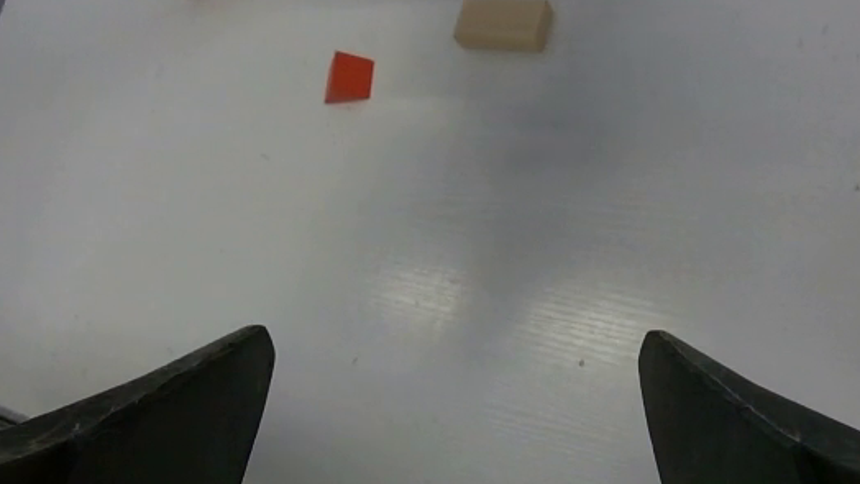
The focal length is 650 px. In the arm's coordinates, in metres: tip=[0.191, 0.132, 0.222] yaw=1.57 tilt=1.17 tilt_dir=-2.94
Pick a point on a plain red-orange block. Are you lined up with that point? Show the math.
Plain red-orange block: pixel (352, 74)
Where the gripper would land if lowered vertically: (641, 391)
Offset right in the picture ≈ -0.185 m
Offset up in the picture ≈ 0.223 m
Picture right, in the arm's axes = (cos(yaw), sin(yaw)) = (cos(1.57), sin(1.57)) = (0.001, 1.000)
Picture up, in the arm's axes = (-sin(yaw), cos(yaw)) = (-1.000, 0.001)
Move = offset right × picture right + offset up × picture up = -0.185 × (0.001, 1.000) + 0.223 × (-1.000, 0.001) = (-0.223, -0.185) m
Goal = tip + move = (0.191, 0.132) + (-0.223, -0.185) = (-0.032, -0.053) m
Length of the move = √((-0.223)² + (-0.185)²) = 0.290 m
Lined up (within 0.02 m)? 0.290 ≥ 0.02, so no
